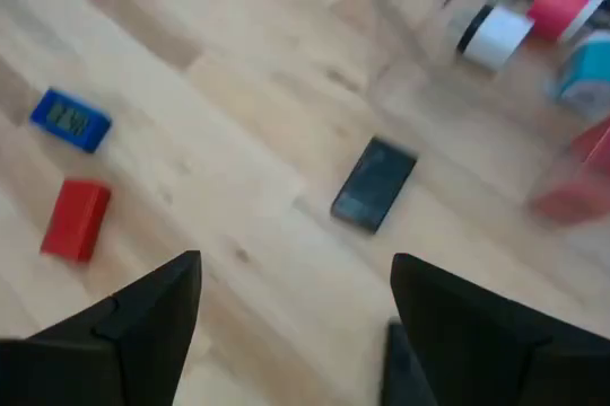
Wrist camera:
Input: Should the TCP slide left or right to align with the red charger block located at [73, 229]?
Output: left
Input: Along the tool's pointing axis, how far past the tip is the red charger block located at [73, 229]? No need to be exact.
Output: around 6 inches
